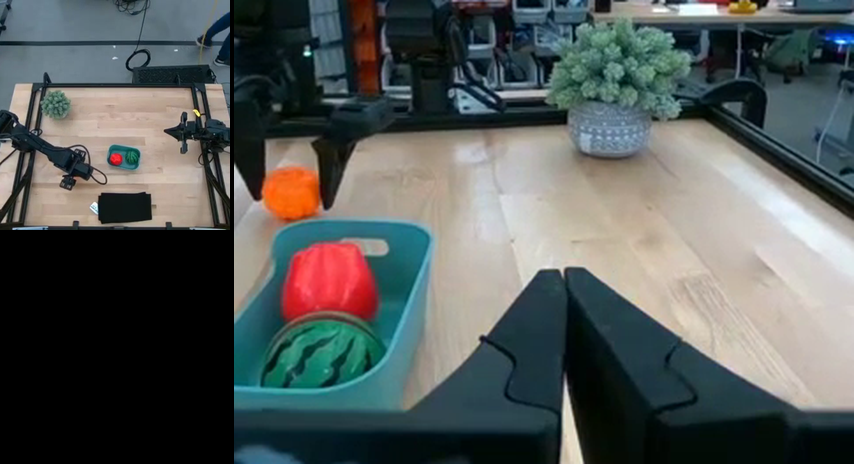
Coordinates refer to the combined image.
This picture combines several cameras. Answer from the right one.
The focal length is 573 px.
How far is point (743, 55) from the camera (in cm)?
357.4
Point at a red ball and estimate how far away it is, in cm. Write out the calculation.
Location: (328, 280)
Endpoints: (286, 281), (374, 281)
Size in the image = 374 - 286 = 88 px
Real size ~ 5.0 cm
Distance = focal length * real size / size in the image = 573 * 5.0 / 88 = 32.6 cm
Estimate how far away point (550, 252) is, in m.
0.45
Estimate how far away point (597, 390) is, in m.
0.08
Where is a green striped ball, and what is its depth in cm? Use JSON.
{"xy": [322, 354], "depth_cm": 26.2}
